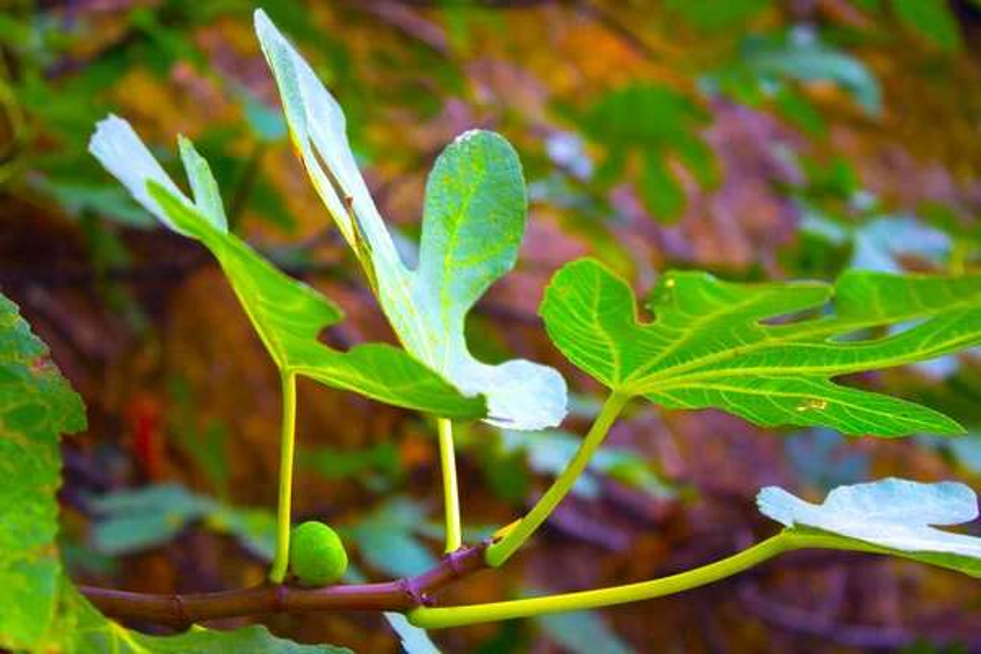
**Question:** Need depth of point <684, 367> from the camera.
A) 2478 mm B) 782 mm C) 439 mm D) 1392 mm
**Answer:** C

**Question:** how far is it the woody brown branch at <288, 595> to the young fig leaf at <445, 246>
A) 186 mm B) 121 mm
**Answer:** B

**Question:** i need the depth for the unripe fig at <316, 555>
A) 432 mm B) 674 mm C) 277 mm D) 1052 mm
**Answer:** A

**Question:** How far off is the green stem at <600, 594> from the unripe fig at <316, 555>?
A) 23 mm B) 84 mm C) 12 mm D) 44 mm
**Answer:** B

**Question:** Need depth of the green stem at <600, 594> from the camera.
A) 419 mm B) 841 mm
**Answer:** A

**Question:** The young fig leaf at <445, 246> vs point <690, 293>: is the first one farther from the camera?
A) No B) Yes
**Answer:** B

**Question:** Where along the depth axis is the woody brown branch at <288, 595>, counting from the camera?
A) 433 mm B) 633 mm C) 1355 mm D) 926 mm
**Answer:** A

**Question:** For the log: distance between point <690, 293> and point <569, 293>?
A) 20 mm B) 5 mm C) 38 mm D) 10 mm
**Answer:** C

